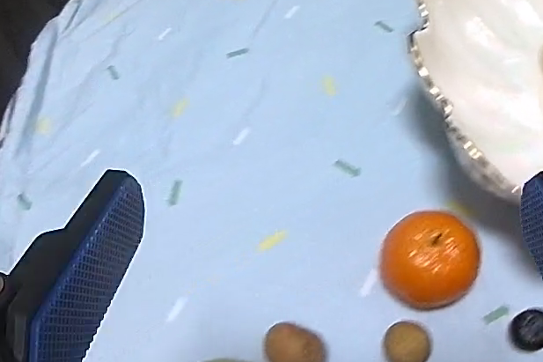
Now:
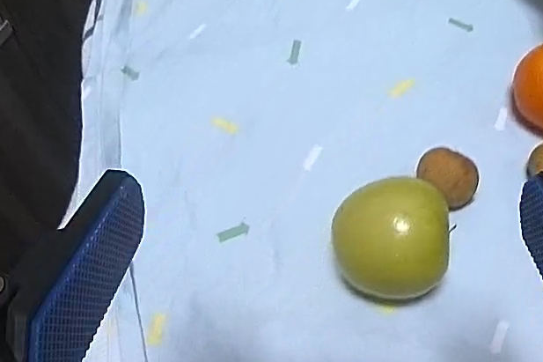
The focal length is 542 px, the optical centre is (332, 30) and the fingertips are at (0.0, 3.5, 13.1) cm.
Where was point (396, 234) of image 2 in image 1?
out of view
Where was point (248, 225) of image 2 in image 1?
out of view
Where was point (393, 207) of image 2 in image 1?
out of view
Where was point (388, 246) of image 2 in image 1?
out of view
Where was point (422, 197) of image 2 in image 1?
out of view
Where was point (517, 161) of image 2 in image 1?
[375, 334]
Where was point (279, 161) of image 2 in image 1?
[144, 310]
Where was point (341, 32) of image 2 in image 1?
[225, 171]
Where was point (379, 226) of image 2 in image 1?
out of view
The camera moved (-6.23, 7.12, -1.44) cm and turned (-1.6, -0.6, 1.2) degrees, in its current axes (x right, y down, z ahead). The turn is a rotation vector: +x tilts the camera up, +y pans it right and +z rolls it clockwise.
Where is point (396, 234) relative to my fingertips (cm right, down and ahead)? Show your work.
In image 1: out of view, so can't triangulate
Depth ≈ 17.9 cm
Right of the camera ≈ 2.2 cm
Down from the camera ≈ 7.1 cm
From the fingertips = (right, down, depth) - fingertips = (2.2, 7.1, 17.9) - (0.0, 3.5, 13.1) = (2.2, 3.6, 4.8) cm
Is that point where the fingertips would close? no
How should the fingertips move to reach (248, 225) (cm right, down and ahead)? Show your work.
In image 1: out of view, so can't triangulate
Depth ≈ 22.8 cm
Right of the camera ≈ -3.7 cm
Down from the camera ≈ 8.7 cm
From the fingertips = (right, down, depth) - fingertips = (-3.7, 8.7, 22.8) - (0.0, 3.5, 13.1) = (-3.7, 5.2, 9.7) cm
Is that point where the fingertips would close? no
